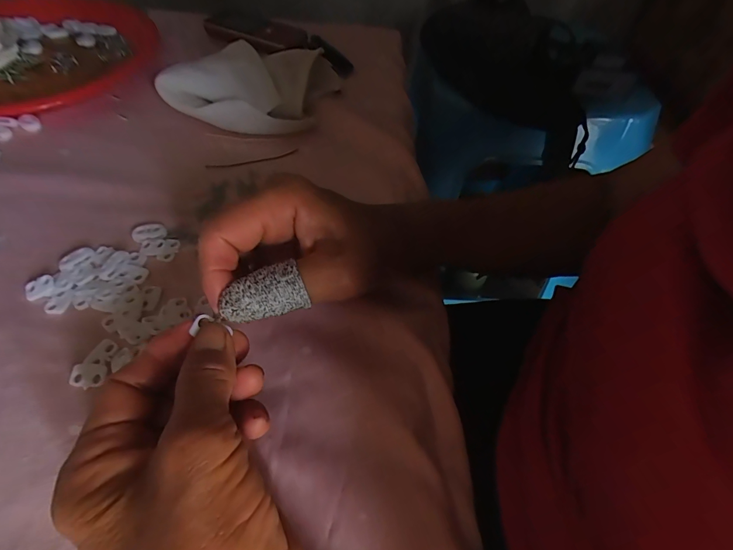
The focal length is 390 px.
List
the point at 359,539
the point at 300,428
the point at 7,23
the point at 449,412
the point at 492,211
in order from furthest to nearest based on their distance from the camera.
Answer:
the point at 7,23
the point at 492,211
the point at 449,412
the point at 300,428
the point at 359,539

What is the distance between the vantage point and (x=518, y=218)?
0.30 metres

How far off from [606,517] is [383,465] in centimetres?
9.6

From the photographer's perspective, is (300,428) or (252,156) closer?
(300,428)

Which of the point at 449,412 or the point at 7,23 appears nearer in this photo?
the point at 449,412

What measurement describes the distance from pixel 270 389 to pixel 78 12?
1.678 feet

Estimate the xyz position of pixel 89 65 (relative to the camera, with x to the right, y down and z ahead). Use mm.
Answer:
(-292, -221, 410)

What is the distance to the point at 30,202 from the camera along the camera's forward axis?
0.29 m

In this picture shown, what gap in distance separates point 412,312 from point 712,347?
0.15 metres

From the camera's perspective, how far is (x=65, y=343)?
0.23m

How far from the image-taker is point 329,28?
501 millimetres

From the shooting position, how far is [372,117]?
0.39 m

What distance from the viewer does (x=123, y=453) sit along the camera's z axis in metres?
0.14

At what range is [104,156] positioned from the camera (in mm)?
332

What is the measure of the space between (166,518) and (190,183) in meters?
0.26

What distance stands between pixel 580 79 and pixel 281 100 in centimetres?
34.5

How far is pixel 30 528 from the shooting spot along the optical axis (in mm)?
174

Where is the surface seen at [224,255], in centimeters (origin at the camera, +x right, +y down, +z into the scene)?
(-6.9, -0.9, 18.8)

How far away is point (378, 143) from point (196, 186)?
17.1 cm

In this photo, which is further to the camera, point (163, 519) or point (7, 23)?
point (7, 23)

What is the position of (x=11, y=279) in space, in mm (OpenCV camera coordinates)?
(-228, 3, 250)

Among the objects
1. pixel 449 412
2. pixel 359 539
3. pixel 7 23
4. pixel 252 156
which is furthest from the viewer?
pixel 7 23

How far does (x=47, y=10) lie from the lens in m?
0.43
